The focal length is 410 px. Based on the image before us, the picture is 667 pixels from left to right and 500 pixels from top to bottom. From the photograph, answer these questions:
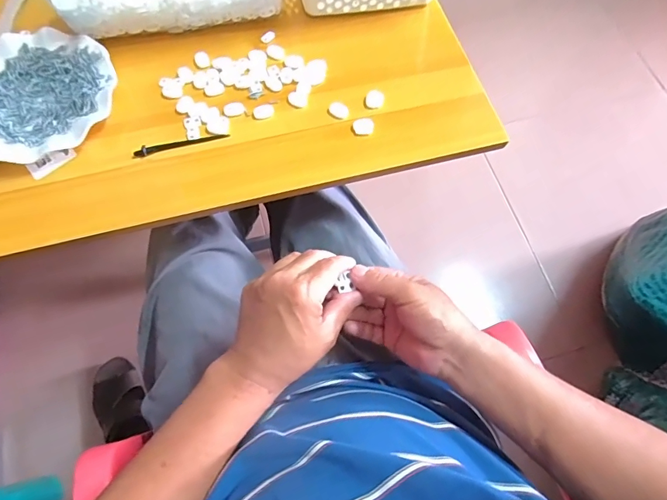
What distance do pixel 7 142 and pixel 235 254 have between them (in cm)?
27.4

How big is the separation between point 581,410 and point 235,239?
40.8cm

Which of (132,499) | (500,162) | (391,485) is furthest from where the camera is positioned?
(500,162)

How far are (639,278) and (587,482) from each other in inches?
20.41

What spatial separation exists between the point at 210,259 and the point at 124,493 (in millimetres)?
268

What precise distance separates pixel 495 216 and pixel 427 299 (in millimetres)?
797

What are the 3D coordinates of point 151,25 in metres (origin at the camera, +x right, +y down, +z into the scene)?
(-0.224, -0.276, 0.508)

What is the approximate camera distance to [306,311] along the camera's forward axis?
0.327 m

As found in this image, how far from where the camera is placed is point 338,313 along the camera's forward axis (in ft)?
1.197

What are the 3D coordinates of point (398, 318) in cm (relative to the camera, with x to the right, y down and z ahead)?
(5.9, 6.2, 37.0)

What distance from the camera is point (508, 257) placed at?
104.1 centimetres

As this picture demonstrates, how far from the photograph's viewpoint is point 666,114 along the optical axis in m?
1.094

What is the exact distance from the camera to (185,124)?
47.9 cm

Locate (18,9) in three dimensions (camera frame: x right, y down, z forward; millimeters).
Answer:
(-408, -311, 534)

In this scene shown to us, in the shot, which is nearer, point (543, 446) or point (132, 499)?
point (132, 499)

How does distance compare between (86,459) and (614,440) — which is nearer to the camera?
(614,440)

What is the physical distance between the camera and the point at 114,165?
1.505 ft

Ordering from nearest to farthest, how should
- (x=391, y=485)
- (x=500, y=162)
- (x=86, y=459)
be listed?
(x=391, y=485)
(x=86, y=459)
(x=500, y=162)

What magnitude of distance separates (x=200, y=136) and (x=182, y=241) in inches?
5.08

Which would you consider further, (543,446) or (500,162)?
(500,162)

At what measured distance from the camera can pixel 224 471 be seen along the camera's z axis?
1.021 ft

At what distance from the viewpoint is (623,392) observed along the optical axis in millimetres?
797

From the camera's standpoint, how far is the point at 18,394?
2.751ft
